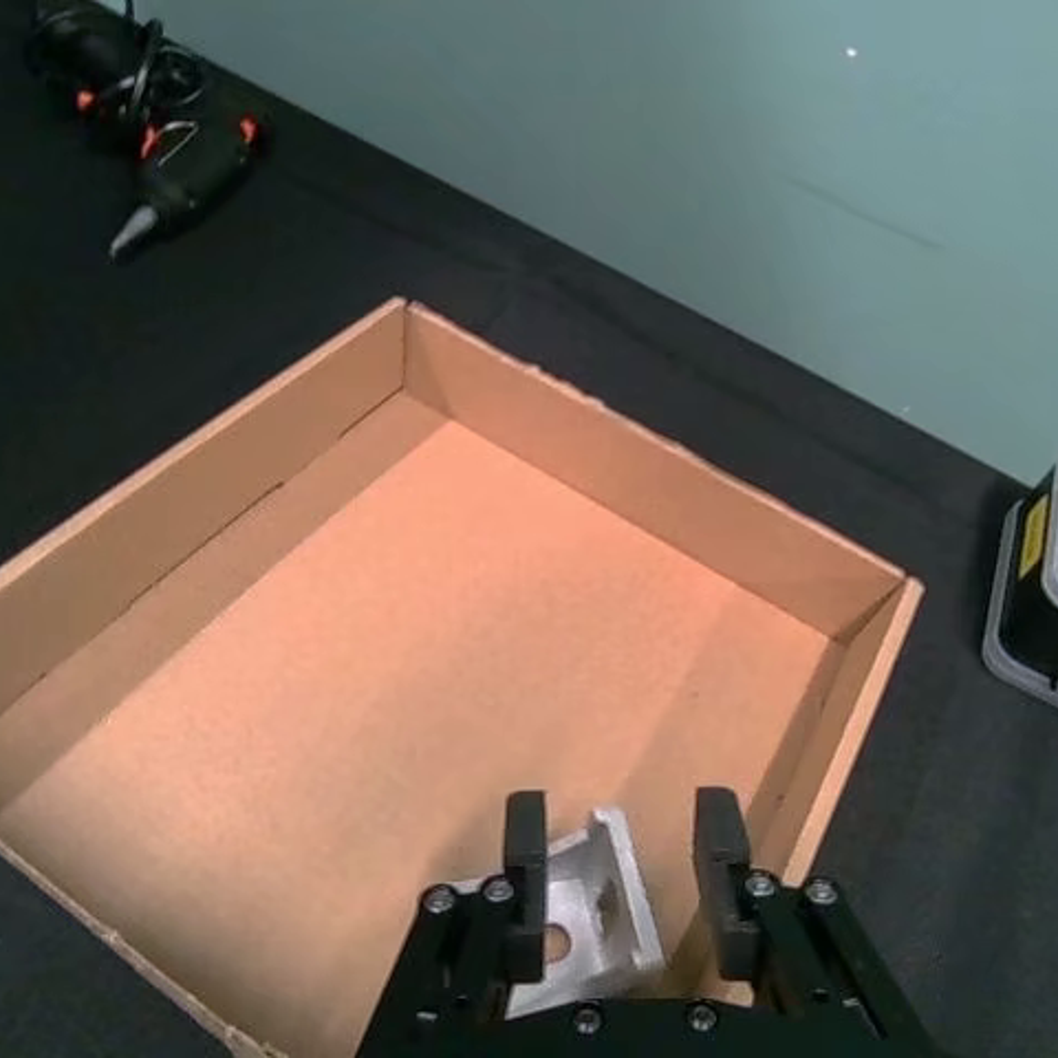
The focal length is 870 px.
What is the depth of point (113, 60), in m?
0.38
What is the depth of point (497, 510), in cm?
30.3
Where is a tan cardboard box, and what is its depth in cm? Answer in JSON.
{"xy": [417, 589], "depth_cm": 27.6}
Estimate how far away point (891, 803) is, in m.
0.26
